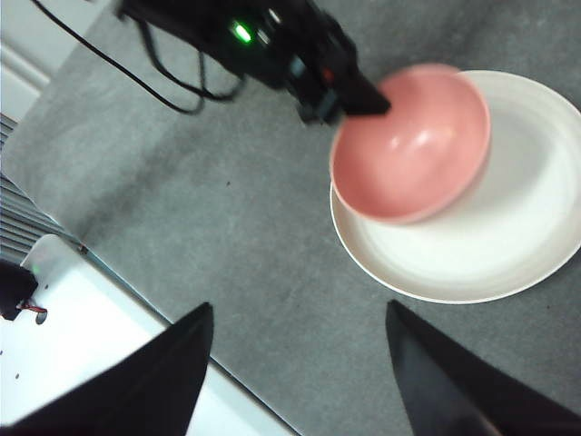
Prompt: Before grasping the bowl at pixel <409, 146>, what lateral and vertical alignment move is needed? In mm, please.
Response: 92 mm right, 3 mm up

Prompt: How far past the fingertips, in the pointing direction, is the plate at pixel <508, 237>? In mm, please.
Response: 182 mm

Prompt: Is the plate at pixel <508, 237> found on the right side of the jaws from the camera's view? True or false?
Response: True

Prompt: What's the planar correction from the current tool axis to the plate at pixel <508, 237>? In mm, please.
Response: 160 mm right, 56 mm down

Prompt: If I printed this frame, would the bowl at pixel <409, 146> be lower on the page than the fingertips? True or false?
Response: False

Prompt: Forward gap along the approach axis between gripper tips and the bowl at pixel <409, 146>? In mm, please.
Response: 233 mm

